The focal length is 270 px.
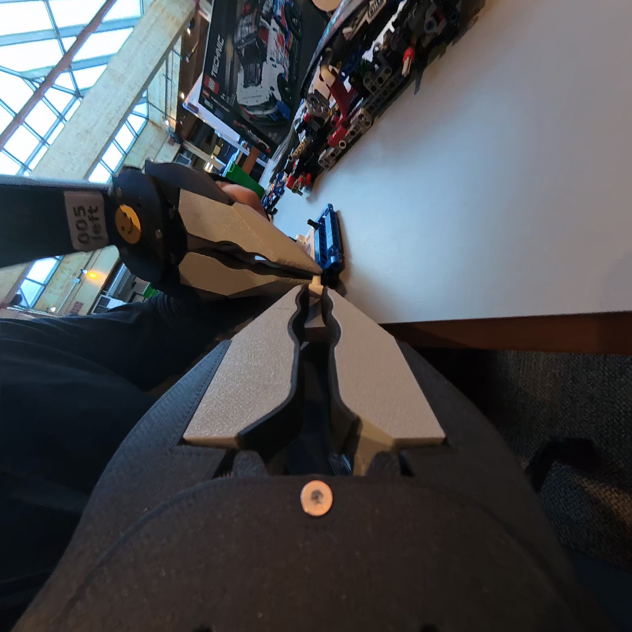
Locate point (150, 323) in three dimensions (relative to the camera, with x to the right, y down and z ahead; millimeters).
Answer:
(-234, 10, 375)

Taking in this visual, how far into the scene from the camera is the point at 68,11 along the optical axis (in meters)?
4.426

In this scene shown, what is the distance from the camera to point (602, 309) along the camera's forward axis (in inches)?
2.56

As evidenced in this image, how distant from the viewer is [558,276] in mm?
76

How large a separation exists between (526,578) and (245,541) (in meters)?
0.044

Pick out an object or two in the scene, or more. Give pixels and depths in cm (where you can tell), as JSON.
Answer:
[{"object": "partly built lego car", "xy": [359, 85], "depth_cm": 24.9}, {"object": "small light pin", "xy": [316, 281]}, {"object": "white table", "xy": [479, 205], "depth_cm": 11.0}]

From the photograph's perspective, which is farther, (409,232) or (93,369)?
(93,369)

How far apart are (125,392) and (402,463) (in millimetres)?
317

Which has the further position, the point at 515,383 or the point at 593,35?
the point at 515,383

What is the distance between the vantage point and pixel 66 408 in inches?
9.15

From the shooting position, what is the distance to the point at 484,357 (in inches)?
29.72

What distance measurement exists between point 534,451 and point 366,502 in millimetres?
770

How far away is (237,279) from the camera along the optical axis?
0.165m

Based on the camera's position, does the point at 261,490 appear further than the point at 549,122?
No

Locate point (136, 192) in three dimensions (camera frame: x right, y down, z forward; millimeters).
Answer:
(-118, -81, 174)

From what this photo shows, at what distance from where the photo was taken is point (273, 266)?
165 millimetres

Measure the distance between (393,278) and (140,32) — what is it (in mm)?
7439

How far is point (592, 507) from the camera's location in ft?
1.634
